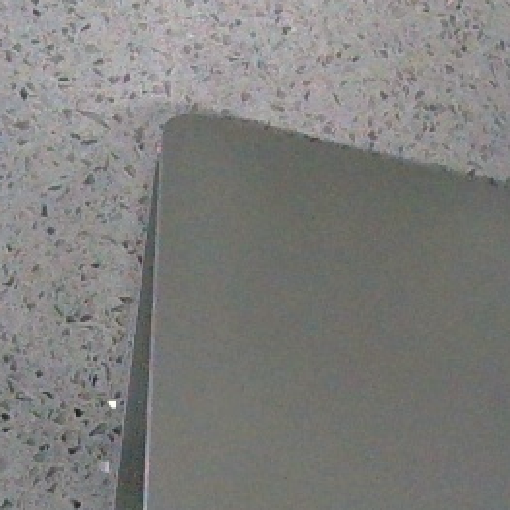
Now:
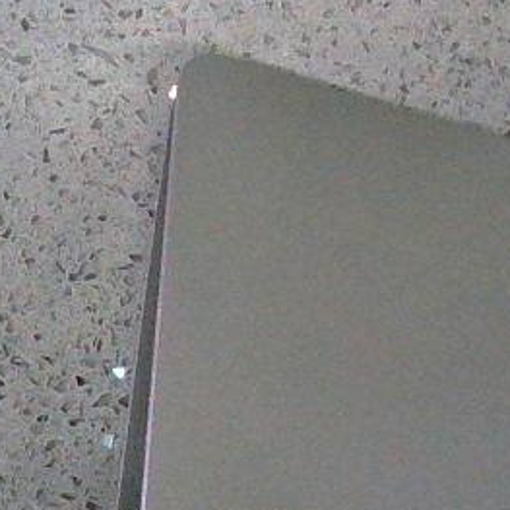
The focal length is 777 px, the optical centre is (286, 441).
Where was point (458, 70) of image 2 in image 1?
[423, 116]
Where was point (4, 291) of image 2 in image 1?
[8, 334]
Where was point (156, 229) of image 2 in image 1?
[145, 274]
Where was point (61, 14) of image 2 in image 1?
[55, 82]
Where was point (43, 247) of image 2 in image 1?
[42, 293]
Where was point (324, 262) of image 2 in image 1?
[298, 300]
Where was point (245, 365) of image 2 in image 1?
[226, 395]
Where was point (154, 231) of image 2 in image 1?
[143, 275]
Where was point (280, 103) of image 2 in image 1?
[256, 155]
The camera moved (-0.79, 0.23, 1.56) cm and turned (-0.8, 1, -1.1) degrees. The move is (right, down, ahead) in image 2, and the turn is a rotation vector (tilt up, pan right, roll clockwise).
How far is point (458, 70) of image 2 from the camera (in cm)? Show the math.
Match in image 1: (423, 116)
Lens distortion: small
With the camera's turn undone = (423, 116) rotated by (0.8, -1, 1.1) degrees = (416, 107)
Disparity in x = 416 - 458 = -42 px
Pixels from centre = 416 - 286 = 130 px
Depth = (focal length * move right - pixels from centre * move ahead) / disparity = (777 * (-0.79) - 130 * 1.56) / (-42) = (-613.83 - 202.8) / (-42) = -816.63 / (-42) = 19.4 cm
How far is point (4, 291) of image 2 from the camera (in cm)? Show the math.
Match in image 1: (8, 334)
Lens distortion: small
With the camera's turn undone = (8, 334) rotated by (0.8, -1, 1.1) degrees = (-6, 317)
Disparity in y = 317 - 291 = 26 px
Pixels from centre = 317 - 441 = -124 px
Depth = (focal length * move down - pixels from centre * move ahead) / disparity = (777 * 0.23 - (-124) * 1.56) / 26 = (178.71 - (-193.44)) / 26 = 372.15 / 26 = 14.3 cm
